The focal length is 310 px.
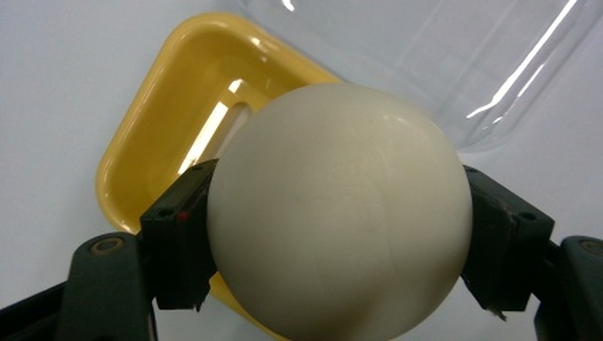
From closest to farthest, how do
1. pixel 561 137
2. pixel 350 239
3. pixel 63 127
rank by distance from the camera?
1. pixel 350 239
2. pixel 561 137
3. pixel 63 127

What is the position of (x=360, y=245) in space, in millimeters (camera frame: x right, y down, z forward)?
(13, 16, 68)

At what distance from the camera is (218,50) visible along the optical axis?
121mm

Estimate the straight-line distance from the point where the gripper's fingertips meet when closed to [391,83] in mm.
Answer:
60

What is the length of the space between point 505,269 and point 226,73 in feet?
0.40

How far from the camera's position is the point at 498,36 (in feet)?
0.42

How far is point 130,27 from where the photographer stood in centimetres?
14.7

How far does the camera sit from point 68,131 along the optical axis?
0.518 ft

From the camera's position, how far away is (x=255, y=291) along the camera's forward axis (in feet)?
0.24

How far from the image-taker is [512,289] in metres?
0.07

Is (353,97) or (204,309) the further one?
(204,309)

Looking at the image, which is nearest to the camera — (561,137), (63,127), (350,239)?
(350,239)

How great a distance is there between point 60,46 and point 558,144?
0.24 meters

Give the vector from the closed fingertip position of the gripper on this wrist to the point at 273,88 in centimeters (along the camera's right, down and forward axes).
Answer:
(-2.2, -4.3, 2.1)

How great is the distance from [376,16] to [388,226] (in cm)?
10.4

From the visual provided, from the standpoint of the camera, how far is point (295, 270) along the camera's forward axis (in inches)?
2.74

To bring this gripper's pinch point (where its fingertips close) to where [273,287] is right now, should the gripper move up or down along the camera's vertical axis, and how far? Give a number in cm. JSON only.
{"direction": "down", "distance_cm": 2.0}

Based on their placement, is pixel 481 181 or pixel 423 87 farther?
pixel 423 87

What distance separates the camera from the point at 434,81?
5.29 inches

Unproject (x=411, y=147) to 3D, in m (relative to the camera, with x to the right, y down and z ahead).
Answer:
(0.025, -0.005, 0.070)

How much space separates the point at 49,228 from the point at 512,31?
247mm

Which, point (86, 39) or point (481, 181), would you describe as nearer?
point (481, 181)

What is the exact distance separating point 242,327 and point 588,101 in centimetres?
19.1

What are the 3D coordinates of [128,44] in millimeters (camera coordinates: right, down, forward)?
(-84, -61, 148)

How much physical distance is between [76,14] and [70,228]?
0.11 meters

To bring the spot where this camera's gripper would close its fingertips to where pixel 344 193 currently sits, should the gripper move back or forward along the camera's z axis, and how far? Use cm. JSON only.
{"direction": "back", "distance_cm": 4.6}

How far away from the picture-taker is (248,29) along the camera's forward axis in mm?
110
